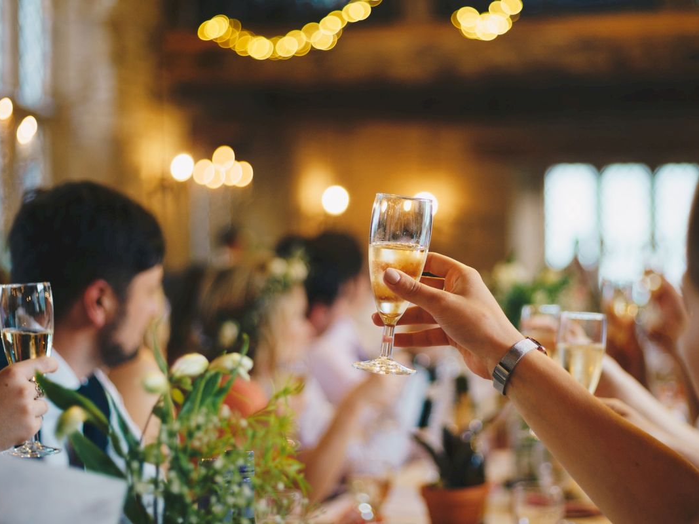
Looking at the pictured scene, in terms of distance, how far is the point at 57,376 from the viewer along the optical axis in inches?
72.6

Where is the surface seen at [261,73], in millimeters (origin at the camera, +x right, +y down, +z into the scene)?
(-902, -1948, 8396)

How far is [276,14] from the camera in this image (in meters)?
9.01

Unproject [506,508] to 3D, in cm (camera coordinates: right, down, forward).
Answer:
(45, 71, 228)

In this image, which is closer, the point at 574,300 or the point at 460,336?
the point at 460,336

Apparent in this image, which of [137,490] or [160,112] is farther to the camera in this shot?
[160,112]

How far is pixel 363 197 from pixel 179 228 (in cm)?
258

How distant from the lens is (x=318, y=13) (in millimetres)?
8923

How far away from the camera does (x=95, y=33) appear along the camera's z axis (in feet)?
25.6

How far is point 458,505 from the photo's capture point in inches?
74.4

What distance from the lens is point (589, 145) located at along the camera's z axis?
388 inches

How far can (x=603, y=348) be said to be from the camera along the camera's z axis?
1.64 meters

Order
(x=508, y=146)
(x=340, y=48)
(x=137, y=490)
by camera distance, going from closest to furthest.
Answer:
1. (x=137, y=490)
2. (x=340, y=48)
3. (x=508, y=146)

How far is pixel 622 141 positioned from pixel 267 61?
4.47 metres

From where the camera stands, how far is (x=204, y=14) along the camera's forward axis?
30.6 ft

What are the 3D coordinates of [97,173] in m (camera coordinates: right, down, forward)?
(-2.39, -0.84, 7.83)

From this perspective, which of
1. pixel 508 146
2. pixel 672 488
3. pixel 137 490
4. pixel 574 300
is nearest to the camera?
pixel 137 490

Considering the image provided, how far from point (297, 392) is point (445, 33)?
7.39 meters

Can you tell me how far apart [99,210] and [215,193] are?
8.43 metres

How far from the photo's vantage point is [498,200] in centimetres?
1015

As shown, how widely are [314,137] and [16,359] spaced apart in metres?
9.50

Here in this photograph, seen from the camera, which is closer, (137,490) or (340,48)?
(137,490)

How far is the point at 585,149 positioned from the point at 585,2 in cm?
214
